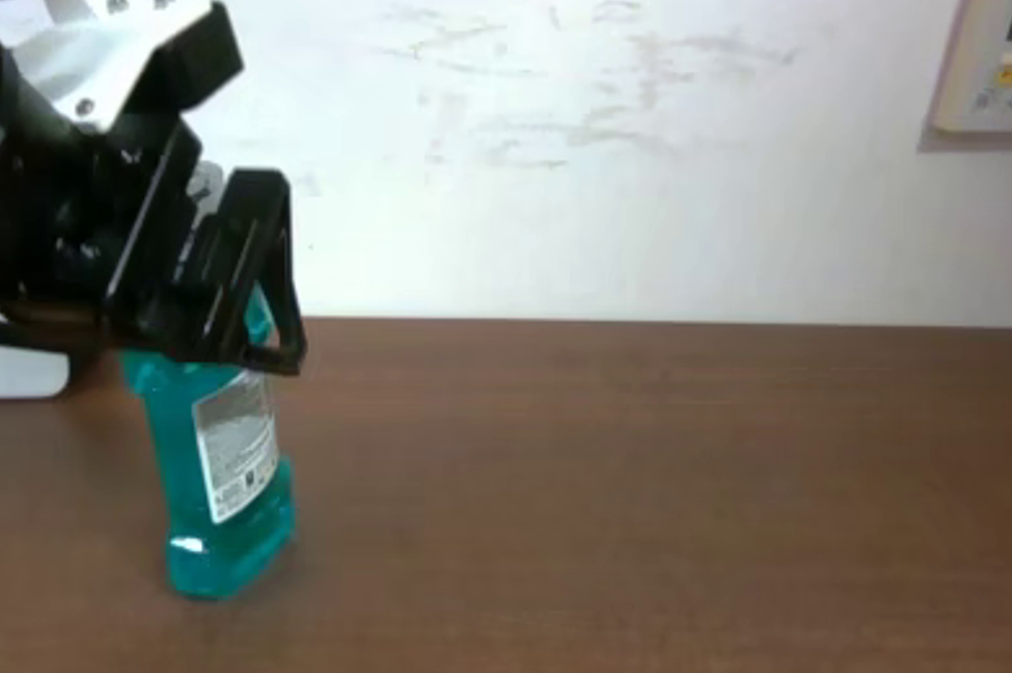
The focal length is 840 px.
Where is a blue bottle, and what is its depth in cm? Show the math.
Location: (226, 474)
Opposite edges: (161, 478), (277, 453)
Size in the image = sqrt((277 - 161)**2 + (478 - 453)**2) = 119 px
Actual size ~ 4.9 cm
Distance = focal length * actual size / size in the image = 840 * 4.9 / 119 = 34.6 cm
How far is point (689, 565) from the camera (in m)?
0.38
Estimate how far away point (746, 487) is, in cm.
43.7
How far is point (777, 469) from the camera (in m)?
0.45
